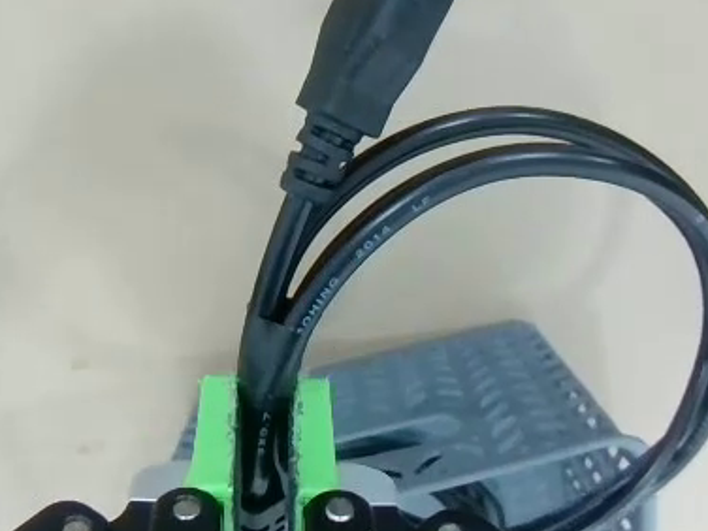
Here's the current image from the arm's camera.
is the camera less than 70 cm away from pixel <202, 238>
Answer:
yes
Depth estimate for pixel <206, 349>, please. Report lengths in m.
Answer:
0.35 m
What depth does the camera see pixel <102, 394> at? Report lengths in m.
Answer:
0.36 m
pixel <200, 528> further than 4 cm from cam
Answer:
yes
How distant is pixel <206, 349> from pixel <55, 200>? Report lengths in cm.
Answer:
11 cm
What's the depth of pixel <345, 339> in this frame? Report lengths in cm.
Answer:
36 cm
